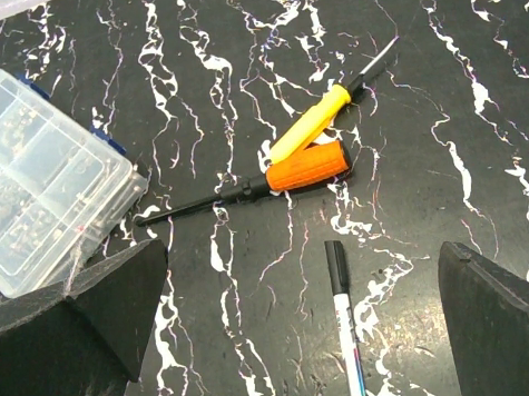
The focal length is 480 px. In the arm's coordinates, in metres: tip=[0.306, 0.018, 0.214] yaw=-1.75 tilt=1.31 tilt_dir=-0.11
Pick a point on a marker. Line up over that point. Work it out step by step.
Marker: pixel (349, 364)
Going straight down, the gripper lands at: (382, 340)
Offset right in the image ≈ -0.022 m
Offset up in the image ≈ -0.015 m
Image right, in the arm's axes = (cos(yaw), sin(yaw)) = (cos(-1.75), sin(-1.75)) = (-0.178, -0.984)
Image up, in the arm's axes = (-sin(yaw), cos(yaw)) = (0.984, -0.178)
Move = offset right × image right + offset up × image up = -0.022 × (-0.178, -0.984) + (-0.015) × (0.984, -0.178) = (-0.011, 0.024) m
New position = tip + move = (0.306, 0.018) + (-0.011, 0.024) = (0.295, 0.042) m
Distance to move = √((-0.011)² + 0.024²) = 0.026 m
Lined up already (within 0.02 m)? 0.026 ≥ 0.02, so no
